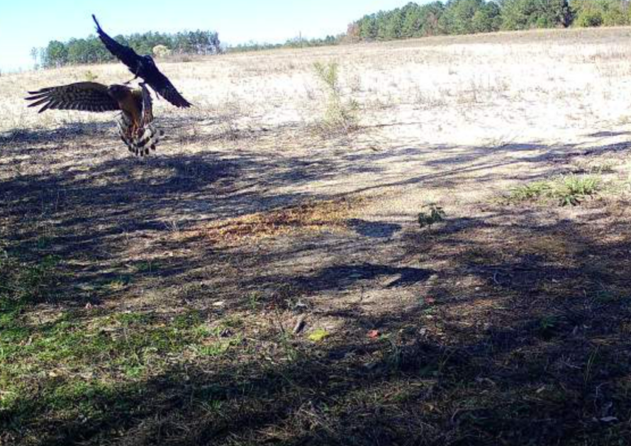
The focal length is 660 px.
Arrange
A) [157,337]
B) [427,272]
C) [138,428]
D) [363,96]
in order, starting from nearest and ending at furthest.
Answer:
[138,428] → [157,337] → [427,272] → [363,96]

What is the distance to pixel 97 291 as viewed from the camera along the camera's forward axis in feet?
15.9

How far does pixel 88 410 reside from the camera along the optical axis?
3.17 meters

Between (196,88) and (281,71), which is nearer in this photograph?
(196,88)

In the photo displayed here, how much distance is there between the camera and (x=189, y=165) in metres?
9.36

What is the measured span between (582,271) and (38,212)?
5607 mm

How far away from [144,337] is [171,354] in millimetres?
317

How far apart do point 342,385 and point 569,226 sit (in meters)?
3.37

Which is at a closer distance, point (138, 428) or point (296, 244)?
point (138, 428)

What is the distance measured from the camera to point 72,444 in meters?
2.91

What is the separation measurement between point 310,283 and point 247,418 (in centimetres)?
182

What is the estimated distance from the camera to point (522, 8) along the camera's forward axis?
56.5 m

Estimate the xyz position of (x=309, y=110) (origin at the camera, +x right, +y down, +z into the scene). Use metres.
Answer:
(-0.13, -2.48, 14.56)

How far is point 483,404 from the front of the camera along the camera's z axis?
10.0ft

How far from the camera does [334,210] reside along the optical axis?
6.95m

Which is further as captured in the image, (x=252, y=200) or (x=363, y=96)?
(x=363, y=96)

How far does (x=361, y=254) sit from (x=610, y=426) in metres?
2.77

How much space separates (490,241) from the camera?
5550 millimetres

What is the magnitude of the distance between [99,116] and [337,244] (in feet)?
33.9

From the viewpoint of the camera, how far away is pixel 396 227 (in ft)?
20.2

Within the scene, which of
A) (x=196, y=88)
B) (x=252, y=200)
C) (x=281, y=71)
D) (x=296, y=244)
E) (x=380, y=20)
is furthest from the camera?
(x=380, y=20)

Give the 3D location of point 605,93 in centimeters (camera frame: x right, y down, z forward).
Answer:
(600, -268, 1374)

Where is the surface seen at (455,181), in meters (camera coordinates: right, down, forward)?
(1.68, -0.49, 7.96)
